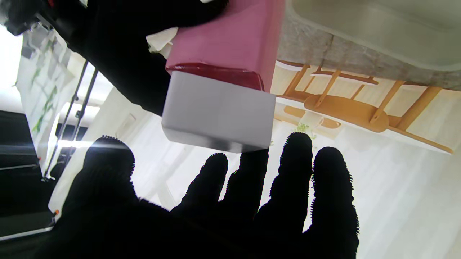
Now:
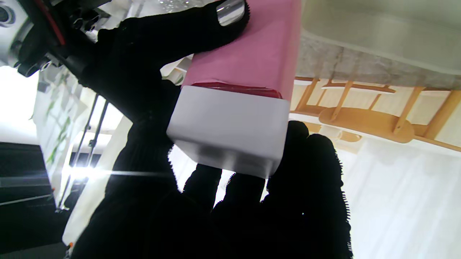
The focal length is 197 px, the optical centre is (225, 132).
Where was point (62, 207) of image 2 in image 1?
[48, 176]
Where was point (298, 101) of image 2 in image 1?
[287, 87]
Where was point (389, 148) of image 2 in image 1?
[364, 136]
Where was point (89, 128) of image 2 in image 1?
[76, 99]
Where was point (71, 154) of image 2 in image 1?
[57, 125]
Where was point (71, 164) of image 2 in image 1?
[57, 135]
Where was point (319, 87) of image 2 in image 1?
[309, 73]
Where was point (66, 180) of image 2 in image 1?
[52, 150]
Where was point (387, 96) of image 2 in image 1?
[370, 87]
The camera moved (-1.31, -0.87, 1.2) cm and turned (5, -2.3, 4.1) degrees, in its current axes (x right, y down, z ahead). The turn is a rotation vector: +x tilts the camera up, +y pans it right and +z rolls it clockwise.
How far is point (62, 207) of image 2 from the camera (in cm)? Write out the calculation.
In image 1: (48, 176)
Lens distortion: small
With the camera's turn undone = (48, 176) rotated by (-5, 2.3, -4.1) degrees = (62, 205)
Disparity in y = 205 - 207 = -2 px, too small to triangulate
Depth by eye ≈ 130.5 cm
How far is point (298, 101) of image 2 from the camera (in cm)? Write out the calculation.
In image 1: (287, 87)
Lens distortion: small
With the camera's turn undone = (287, 87) rotated by (-5, 2.3, -4.1) degrees = (292, 100)
Disparity in x = 292 - 298 = -6 px, too small to triangulate
Depth by eye ≈ 55.8 cm
